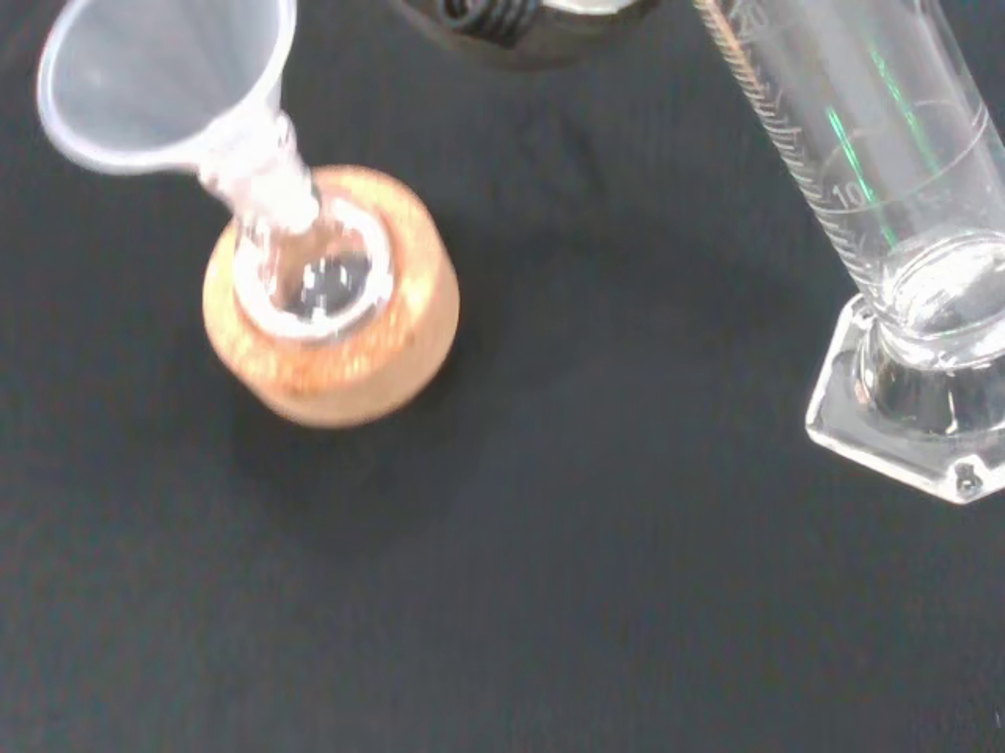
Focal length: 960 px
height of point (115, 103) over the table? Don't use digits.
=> five inches
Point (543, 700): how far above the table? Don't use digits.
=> zero inches
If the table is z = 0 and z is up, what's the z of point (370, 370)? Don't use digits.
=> one inch
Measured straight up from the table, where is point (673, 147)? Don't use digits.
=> zero inches
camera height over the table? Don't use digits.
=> eleven inches
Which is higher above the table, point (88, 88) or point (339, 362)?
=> point (88, 88)
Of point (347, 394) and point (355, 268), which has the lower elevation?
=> point (347, 394)
